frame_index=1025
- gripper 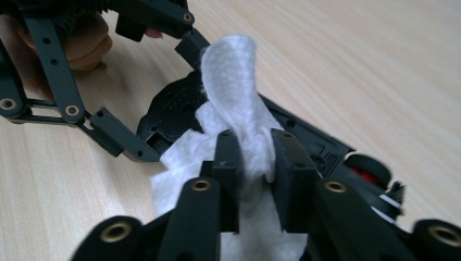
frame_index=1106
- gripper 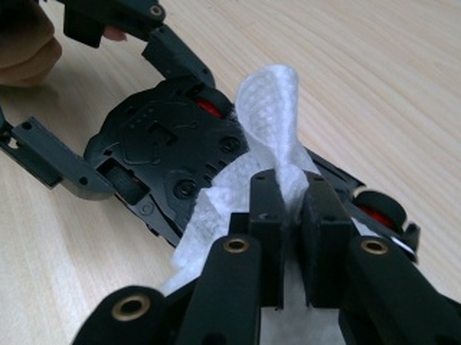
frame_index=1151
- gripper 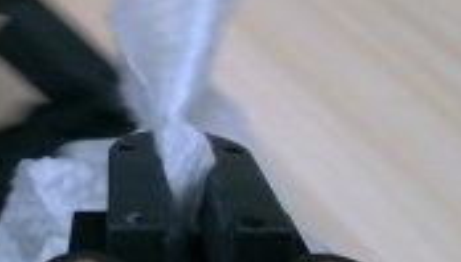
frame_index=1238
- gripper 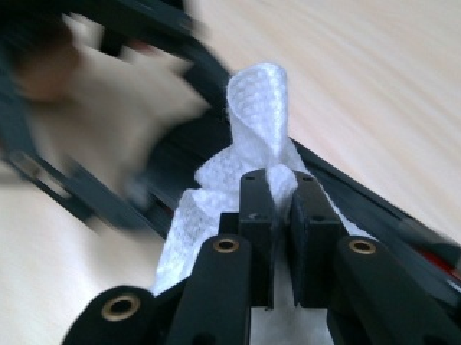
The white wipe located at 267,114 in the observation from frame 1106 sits 96 millimeters from the camera.
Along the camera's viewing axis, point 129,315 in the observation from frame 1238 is 53 millimeters out.
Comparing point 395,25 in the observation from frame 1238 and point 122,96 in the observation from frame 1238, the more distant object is point 395,25 in the observation from frame 1238.
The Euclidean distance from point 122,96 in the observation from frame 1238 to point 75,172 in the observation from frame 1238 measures 108 millimeters.
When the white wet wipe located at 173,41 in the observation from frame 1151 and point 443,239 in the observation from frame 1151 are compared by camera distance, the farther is point 443,239 in the observation from frame 1151.
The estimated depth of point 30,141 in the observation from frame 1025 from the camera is 165 millimeters.
